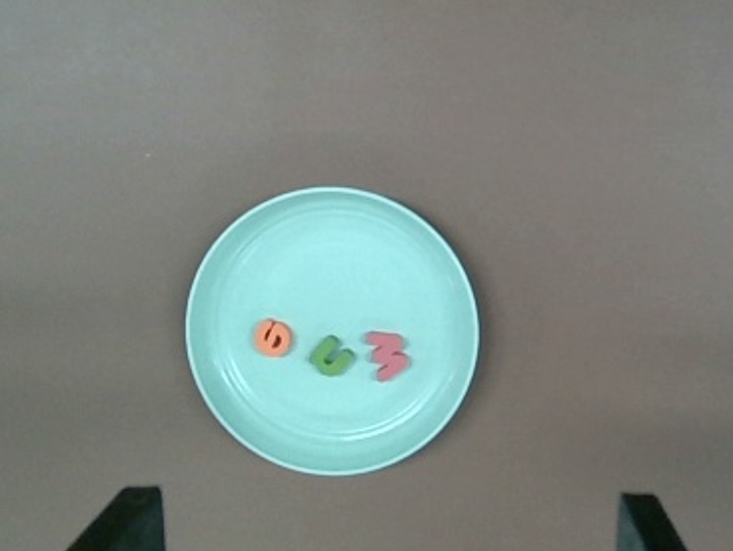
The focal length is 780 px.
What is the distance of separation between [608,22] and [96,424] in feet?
1.51

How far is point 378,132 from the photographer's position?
0.53 metres

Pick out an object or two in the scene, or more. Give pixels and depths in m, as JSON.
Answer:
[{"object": "green plate", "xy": [334, 248], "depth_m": 0.539}]

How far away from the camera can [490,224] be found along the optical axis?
528mm

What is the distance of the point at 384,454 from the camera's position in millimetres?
543

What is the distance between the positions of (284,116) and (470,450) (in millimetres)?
268

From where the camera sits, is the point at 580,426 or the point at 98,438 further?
the point at 98,438

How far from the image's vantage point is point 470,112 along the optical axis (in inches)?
20.40

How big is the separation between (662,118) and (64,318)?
44.3cm

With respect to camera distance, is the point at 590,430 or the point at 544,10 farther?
the point at 590,430

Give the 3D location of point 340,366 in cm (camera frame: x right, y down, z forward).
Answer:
(-1.7, 6.3, 54.9)

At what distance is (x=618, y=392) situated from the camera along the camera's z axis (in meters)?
0.53

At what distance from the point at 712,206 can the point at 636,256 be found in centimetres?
6.2

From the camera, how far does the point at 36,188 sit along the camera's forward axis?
568 mm

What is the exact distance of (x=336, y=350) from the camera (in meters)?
0.55

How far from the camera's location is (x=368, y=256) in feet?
1.76

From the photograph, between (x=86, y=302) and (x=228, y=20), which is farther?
(x=86, y=302)

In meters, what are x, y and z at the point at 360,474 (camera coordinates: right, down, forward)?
(-0.003, 0.136, 0.543)
